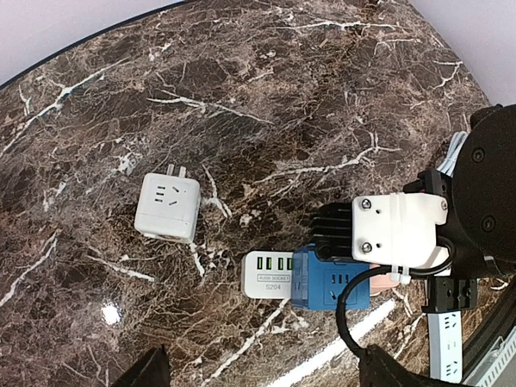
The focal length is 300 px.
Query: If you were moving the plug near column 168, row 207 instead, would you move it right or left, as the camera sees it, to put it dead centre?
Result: right
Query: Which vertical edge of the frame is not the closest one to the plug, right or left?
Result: right
